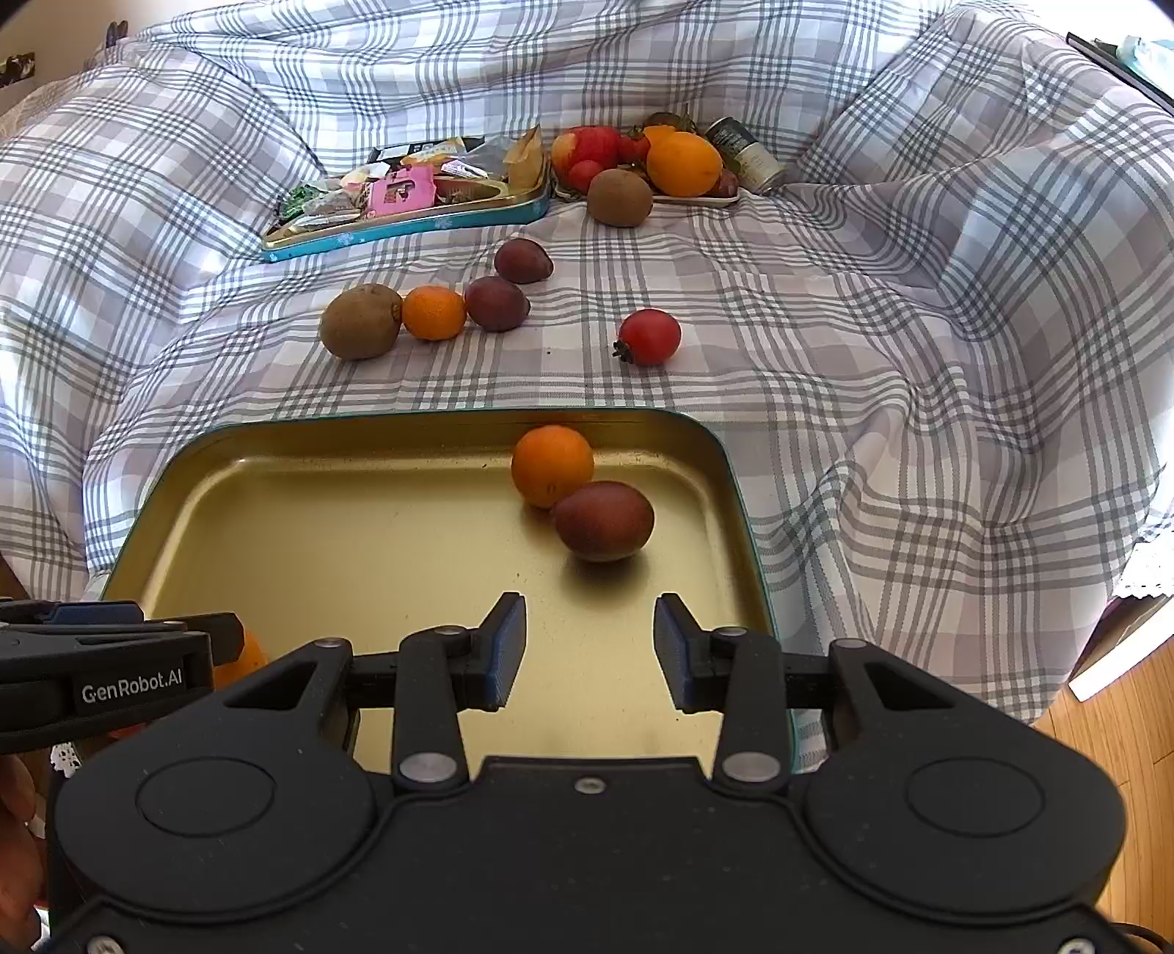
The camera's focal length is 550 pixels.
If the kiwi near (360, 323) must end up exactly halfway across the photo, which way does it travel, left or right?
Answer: right
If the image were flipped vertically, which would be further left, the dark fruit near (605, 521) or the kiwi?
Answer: the kiwi
